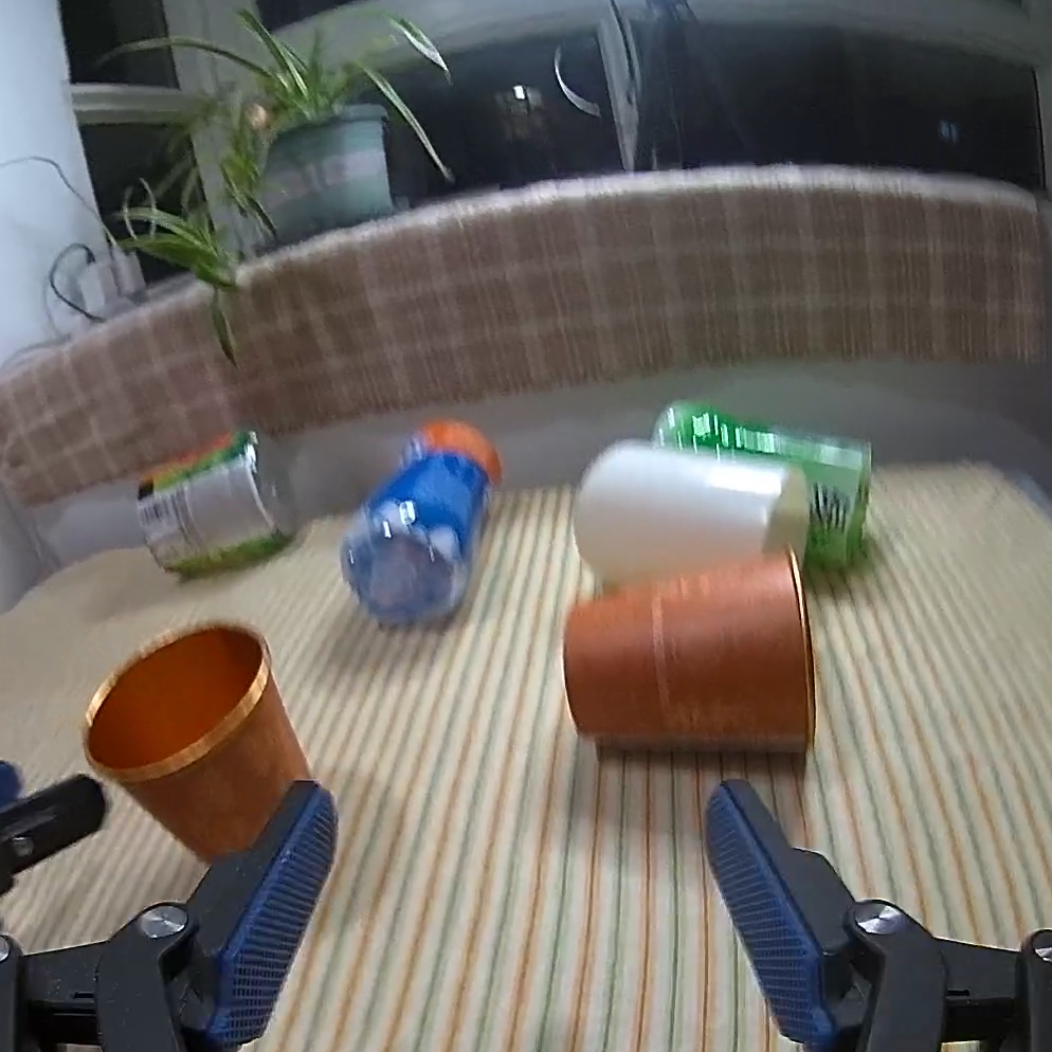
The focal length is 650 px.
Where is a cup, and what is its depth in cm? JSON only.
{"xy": [706, 657], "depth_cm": 20.7}
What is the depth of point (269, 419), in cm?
46.3
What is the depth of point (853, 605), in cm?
29.1
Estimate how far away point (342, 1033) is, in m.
0.17
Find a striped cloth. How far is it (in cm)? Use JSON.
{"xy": [524, 1050], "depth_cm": 16.2}
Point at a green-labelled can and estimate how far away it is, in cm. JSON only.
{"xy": [218, 509], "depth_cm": 39.7}
